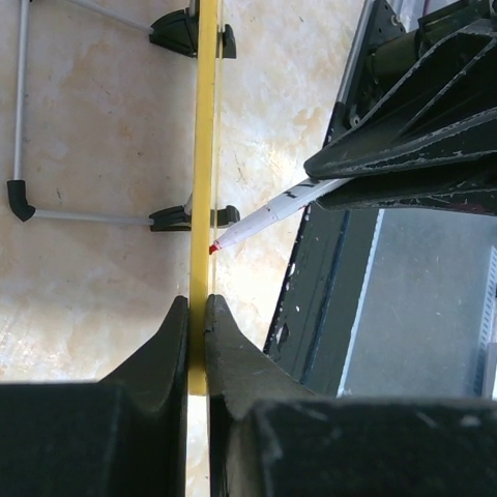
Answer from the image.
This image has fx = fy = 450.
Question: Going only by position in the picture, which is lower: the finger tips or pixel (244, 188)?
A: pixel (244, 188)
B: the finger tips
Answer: B: the finger tips

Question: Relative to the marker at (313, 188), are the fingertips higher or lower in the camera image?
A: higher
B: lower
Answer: B: lower

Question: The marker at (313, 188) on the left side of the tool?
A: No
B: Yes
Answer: A: No

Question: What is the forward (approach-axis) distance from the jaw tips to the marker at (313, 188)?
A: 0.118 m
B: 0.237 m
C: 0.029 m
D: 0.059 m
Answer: D: 0.059 m

